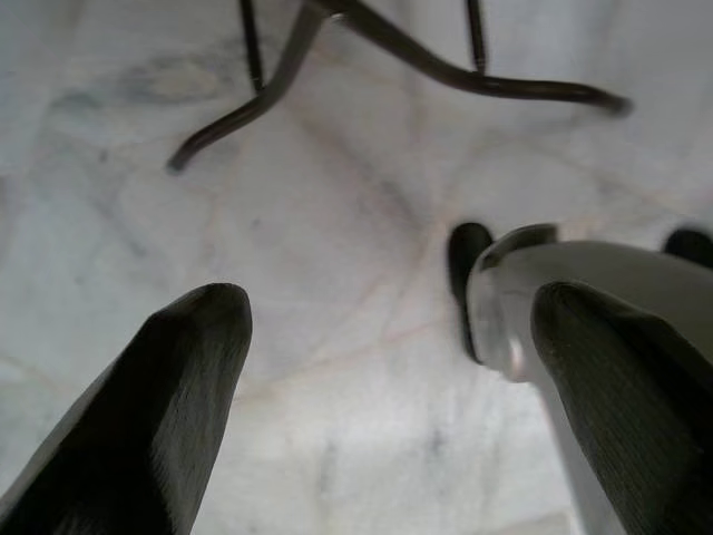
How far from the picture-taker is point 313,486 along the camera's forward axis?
68.8 centimetres

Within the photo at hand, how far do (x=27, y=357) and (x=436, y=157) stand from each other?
0.778 m

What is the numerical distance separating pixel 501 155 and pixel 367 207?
20.2 centimetres

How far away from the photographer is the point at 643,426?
66 mm

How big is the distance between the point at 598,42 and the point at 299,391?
646mm

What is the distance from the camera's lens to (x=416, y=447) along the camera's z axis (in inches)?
26.10

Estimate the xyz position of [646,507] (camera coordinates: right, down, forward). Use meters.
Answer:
(0.042, 0.036, 0.067)

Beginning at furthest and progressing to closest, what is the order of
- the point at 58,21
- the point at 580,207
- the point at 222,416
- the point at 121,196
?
the point at 58,21 → the point at 121,196 → the point at 580,207 → the point at 222,416

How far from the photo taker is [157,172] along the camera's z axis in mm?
719

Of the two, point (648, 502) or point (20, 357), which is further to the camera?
point (20, 357)

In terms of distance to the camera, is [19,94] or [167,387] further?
[19,94]

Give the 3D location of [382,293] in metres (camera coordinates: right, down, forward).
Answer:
(0.032, 0.038, 0.658)

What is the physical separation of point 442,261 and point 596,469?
0.571 metres

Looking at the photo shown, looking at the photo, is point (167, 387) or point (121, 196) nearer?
point (167, 387)

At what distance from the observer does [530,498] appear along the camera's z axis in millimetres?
646

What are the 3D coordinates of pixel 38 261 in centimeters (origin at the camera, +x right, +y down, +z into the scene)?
(-56.6, -1.2, 79.0)

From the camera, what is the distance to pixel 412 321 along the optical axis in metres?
0.654

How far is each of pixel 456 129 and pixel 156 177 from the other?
0.470m

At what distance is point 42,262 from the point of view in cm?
78.7

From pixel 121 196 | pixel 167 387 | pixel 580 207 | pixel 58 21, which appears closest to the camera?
pixel 167 387

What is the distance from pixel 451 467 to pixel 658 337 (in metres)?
0.657

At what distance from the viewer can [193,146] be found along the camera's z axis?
24.51 inches

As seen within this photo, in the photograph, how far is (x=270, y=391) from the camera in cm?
68.6
